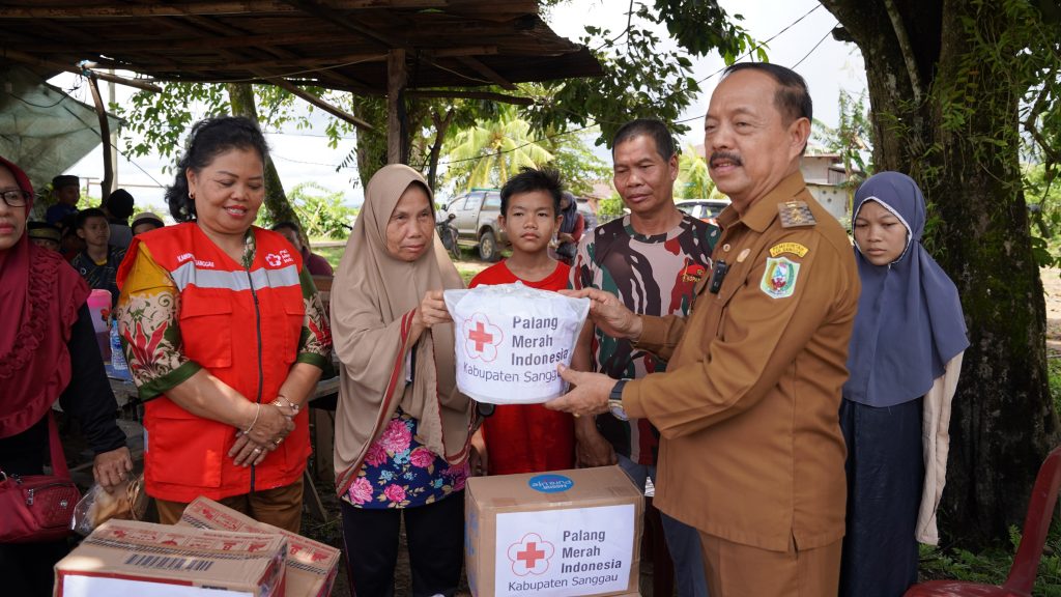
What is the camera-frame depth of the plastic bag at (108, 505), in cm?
225.0
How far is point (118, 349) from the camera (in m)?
3.322
